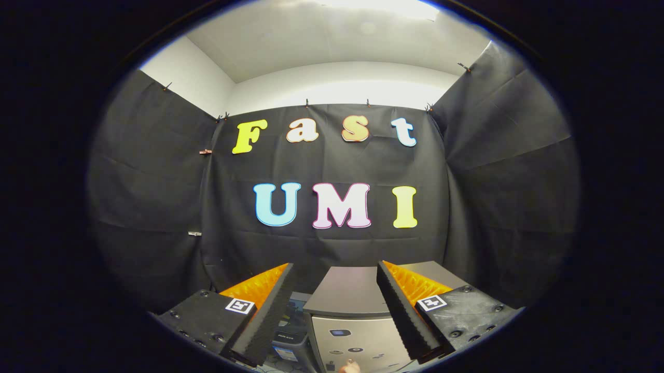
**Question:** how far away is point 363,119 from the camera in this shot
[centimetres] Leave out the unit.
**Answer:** 115.1

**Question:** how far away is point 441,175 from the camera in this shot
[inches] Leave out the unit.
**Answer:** 39.6

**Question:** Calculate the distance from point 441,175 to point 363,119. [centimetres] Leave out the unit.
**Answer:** 73.3

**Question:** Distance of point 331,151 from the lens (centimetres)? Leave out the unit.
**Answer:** 109.5

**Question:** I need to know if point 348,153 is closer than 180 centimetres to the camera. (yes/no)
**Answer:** Yes.

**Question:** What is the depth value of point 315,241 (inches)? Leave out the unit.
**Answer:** 37.5

